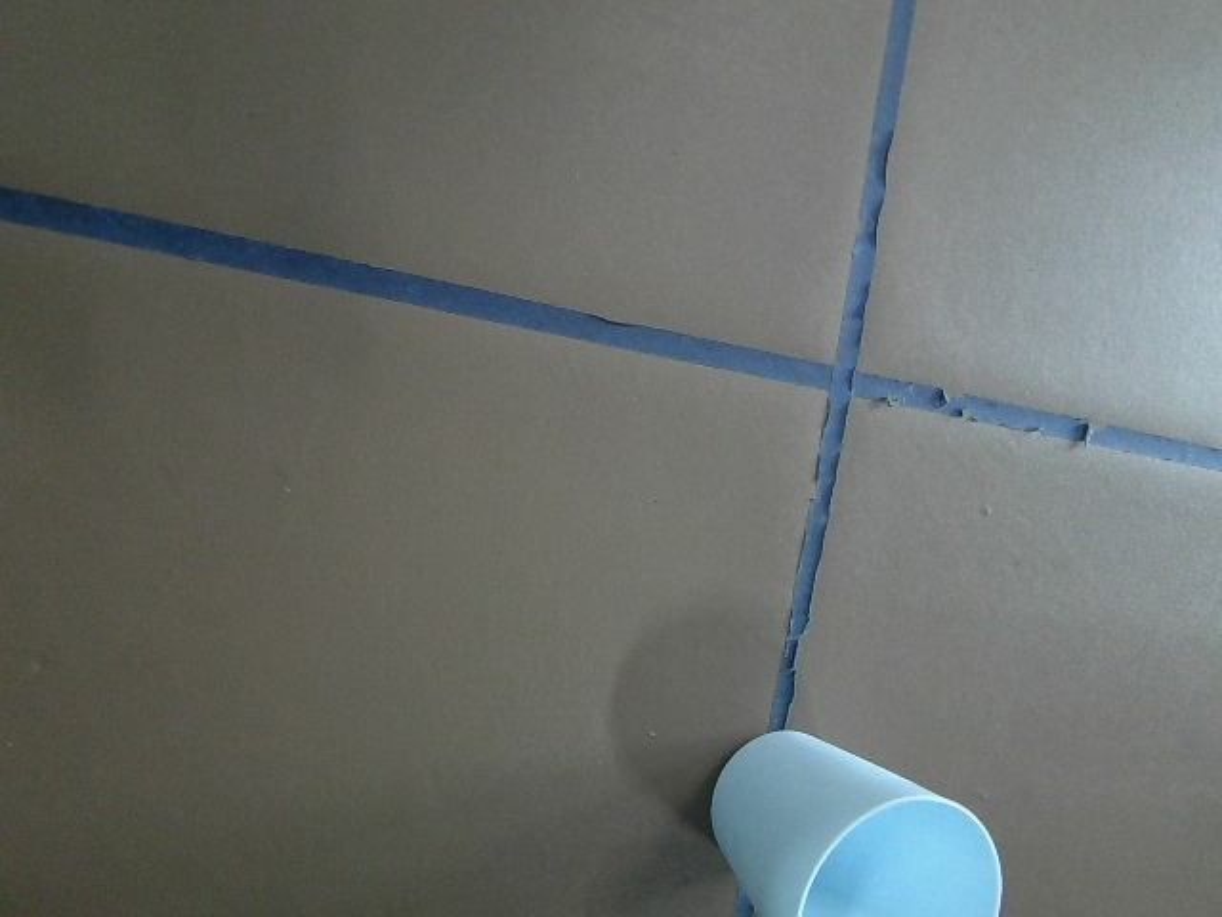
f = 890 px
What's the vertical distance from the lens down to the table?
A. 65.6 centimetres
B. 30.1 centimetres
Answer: B
